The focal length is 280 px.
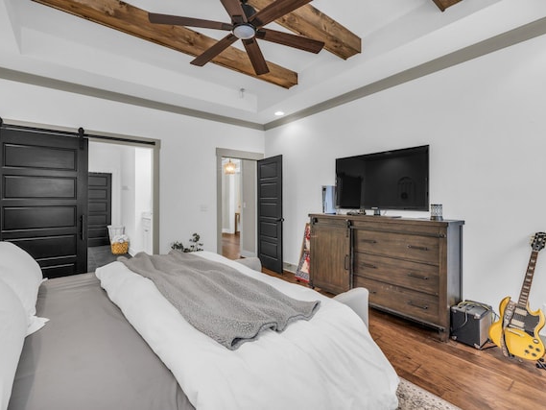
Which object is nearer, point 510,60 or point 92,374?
point 92,374

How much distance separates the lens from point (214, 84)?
414 centimetres

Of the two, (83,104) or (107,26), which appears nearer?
(107,26)

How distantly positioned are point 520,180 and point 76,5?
13.6 ft

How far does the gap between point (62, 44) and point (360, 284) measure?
13.9 ft

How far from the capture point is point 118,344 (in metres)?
1.19

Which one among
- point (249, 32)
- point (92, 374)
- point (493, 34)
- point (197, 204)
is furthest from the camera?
point (197, 204)

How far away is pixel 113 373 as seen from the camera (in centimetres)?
101

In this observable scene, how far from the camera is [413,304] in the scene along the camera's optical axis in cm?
273

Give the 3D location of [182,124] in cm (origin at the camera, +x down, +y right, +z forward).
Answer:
(-127, -143, 431)

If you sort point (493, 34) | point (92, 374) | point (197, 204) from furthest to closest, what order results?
point (197, 204) > point (493, 34) > point (92, 374)

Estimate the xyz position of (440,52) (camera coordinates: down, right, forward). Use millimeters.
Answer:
(-1546, 1698, 2844)

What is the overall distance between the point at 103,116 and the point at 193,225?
1959mm

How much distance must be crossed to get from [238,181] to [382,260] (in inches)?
287

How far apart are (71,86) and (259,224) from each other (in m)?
3.46

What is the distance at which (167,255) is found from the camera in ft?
8.34

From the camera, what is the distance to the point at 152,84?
11.6 ft

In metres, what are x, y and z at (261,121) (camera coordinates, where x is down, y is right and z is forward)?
(-1.55, -0.22, 5.11)

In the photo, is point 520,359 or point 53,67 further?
point 53,67

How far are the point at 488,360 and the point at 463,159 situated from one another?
1796 mm

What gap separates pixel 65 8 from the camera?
2.34m

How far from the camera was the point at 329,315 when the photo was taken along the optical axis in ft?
4.72

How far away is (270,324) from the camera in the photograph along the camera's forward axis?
1.26 meters
